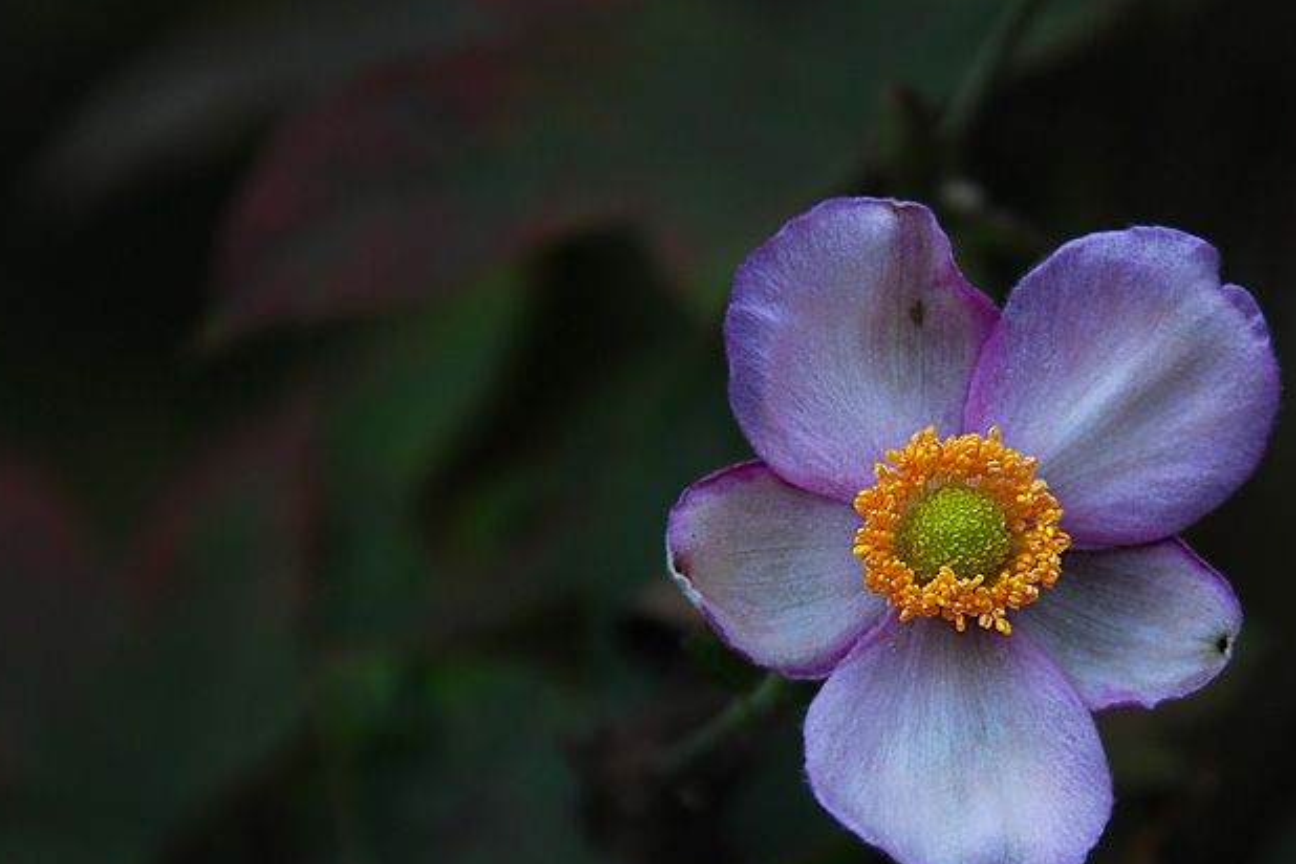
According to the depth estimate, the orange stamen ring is 8.1 inches from the camera.
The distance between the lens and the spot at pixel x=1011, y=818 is 7.9 inches.
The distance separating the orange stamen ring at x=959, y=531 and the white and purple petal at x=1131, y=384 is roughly 0.8 inches.
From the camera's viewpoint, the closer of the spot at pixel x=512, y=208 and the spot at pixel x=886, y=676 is the spot at pixel x=886, y=676.
